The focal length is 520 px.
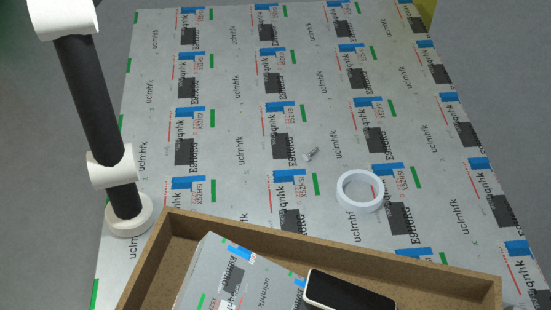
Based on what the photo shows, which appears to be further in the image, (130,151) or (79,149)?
(79,149)

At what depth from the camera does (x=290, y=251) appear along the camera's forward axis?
3.142ft

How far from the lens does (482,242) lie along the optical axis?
3.301 ft

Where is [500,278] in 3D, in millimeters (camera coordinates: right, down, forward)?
(375, 206, 872)

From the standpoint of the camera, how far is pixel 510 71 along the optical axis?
2524 mm

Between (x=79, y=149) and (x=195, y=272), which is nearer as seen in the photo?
(x=195, y=272)

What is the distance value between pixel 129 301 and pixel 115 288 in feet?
0.312

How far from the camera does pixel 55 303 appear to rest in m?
1.725

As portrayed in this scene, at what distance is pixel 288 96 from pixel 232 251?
0.530 meters

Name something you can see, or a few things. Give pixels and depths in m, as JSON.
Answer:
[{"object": "bolt", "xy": [307, 155], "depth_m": 1.128}, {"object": "phone", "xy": [342, 294], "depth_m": 0.880}]

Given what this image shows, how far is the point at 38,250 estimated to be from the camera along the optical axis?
185.6cm

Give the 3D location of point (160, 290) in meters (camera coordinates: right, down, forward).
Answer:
(-0.204, 0.240, 0.934)

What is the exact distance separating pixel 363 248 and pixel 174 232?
361 millimetres

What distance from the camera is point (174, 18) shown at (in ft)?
4.903

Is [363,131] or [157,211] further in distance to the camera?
[363,131]

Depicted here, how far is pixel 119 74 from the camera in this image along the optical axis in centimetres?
249.3

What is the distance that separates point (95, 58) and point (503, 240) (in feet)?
2.640

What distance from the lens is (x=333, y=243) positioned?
916mm
